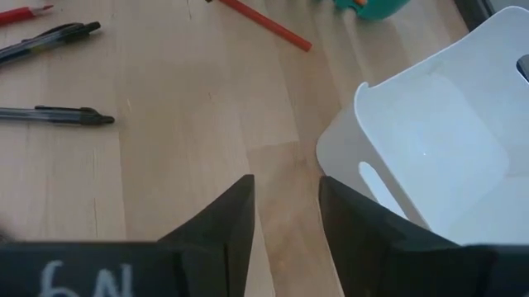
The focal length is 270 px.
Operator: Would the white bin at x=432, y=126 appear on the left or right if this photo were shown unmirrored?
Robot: right
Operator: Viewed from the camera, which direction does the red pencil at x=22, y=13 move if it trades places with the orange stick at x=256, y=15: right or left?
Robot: right
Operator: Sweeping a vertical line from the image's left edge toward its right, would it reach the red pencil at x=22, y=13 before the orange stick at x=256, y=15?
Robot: yes
